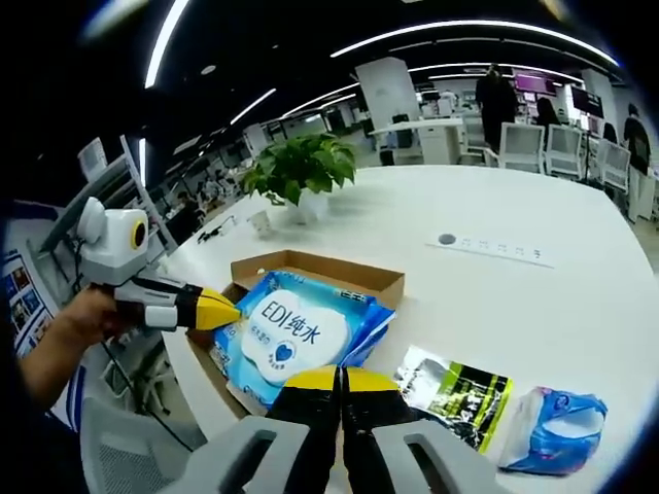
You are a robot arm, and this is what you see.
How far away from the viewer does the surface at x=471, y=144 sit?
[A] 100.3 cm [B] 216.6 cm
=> [B] 216.6 cm
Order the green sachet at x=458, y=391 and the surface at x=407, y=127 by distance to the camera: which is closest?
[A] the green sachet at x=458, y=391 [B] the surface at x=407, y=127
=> [A] the green sachet at x=458, y=391
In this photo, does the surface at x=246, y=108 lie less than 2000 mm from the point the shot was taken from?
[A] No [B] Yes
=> [A] No
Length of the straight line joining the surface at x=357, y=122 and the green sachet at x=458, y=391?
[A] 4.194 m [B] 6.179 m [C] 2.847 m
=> [B] 6.179 m
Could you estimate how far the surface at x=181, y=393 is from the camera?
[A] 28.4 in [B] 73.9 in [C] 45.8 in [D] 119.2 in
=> [C] 45.8 in
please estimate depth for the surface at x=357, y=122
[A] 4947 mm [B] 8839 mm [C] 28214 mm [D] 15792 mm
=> [A] 4947 mm
